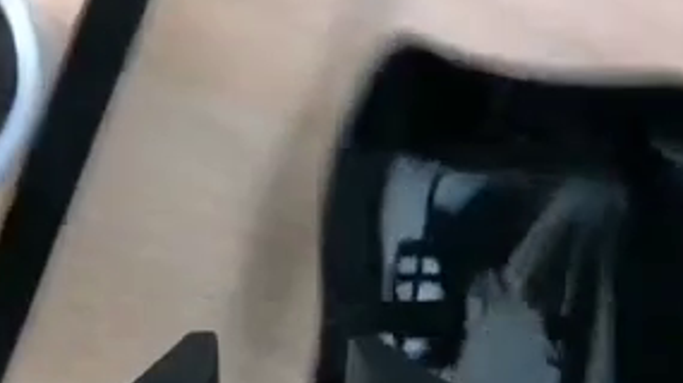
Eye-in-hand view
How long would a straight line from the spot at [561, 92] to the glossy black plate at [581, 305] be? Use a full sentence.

The actual distance between the spot at [561, 92] and the glossy black plate at [581, 305] is close to 42 millimeters.

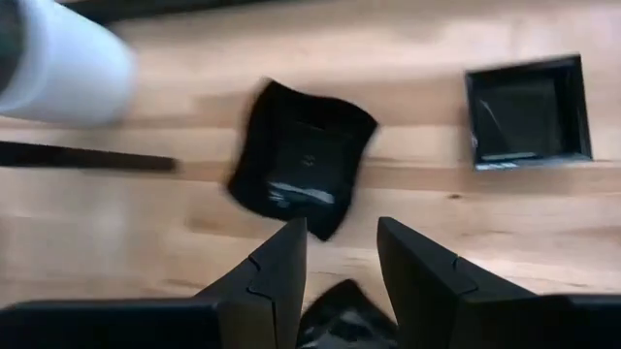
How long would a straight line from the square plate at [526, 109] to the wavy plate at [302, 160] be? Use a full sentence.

The actual distance between the square plate at [526, 109] and the wavy plate at [302, 160] is close to 151 millimeters.

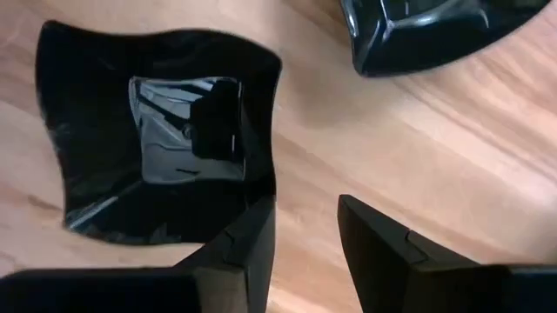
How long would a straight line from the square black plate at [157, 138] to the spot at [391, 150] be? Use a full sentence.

The actual distance between the square black plate at [157, 138] and the spot at [391, 150] is close to 121 millimeters.

